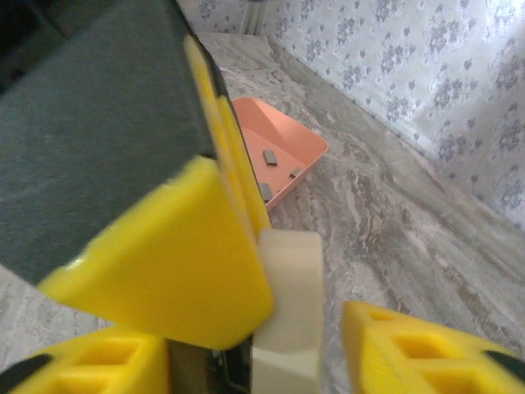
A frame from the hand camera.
**Question:** Tell me whether the salmon-orange tray at (x=247, y=119) is left or right of the end effector.
**Answer:** That's left.

**Question:** Quick check: fingertips to the salmon-orange tray at (x=247, y=119), along the approach axis, how far? No need to be exact.
**Answer:** About 36 cm along the axis.

**Question:** What's the fingertip-to-target distance if the target is the staples at (x=270, y=155)? No need to be exact.
**Answer:** That's about 32 cm.

